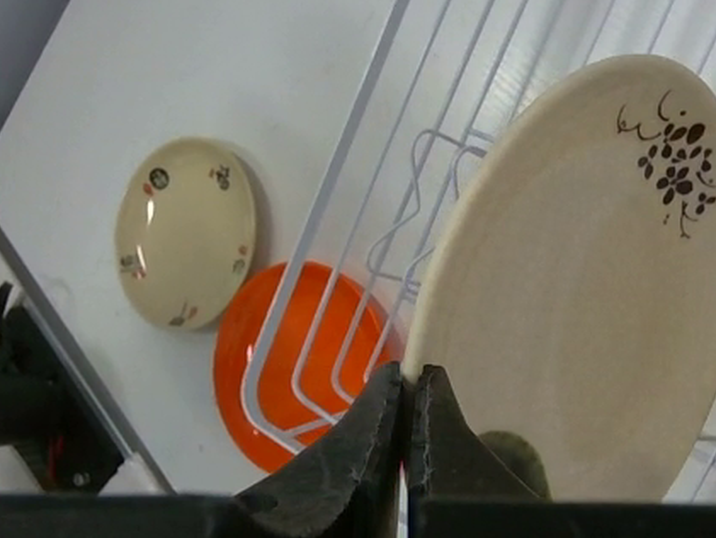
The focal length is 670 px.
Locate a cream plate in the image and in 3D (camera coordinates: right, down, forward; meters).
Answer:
(594, 283), at (0.066, 0.004, 0.181)

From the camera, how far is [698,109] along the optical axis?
16.9 centimetres

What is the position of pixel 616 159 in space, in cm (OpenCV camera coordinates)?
(6.7, -2.9, 16.9)

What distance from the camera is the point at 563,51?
386 millimetres

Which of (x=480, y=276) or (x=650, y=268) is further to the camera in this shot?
(x=650, y=268)

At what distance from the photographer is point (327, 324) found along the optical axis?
45.8 centimetres

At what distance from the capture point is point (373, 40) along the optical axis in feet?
1.52

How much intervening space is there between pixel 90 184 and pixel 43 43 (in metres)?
0.21

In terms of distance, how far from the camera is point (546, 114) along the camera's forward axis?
0.496 feet

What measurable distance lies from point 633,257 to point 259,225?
0.36 metres

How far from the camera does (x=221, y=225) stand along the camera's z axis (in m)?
0.53

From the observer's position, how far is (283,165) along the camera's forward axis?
49.9 cm

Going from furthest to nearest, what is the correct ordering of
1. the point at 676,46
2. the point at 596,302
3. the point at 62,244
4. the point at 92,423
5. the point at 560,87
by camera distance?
the point at 62,244, the point at 92,423, the point at 676,46, the point at 596,302, the point at 560,87

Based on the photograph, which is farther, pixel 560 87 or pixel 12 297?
pixel 12 297

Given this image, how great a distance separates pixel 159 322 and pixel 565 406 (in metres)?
0.42

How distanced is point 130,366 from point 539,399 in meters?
0.47

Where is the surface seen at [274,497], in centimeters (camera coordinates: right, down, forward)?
(-0.9, 2.6, 7.5)

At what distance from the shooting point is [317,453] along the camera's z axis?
92 millimetres
